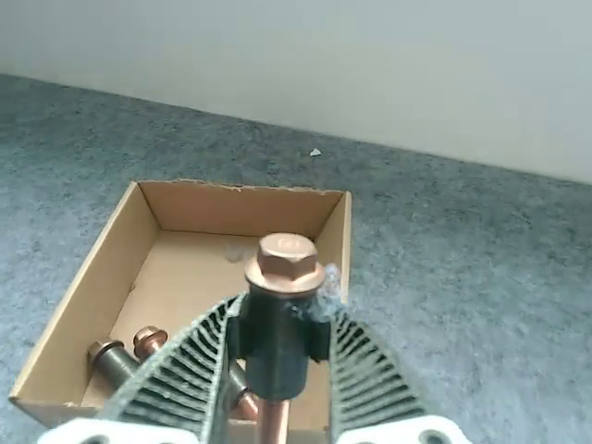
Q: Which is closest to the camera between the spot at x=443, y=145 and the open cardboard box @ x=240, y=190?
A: The open cardboard box @ x=240, y=190.
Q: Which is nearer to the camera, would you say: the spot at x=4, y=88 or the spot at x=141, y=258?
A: The spot at x=141, y=258.
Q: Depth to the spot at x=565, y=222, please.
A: 0.328 metres.
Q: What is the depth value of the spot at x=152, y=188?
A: 0.295 metres.
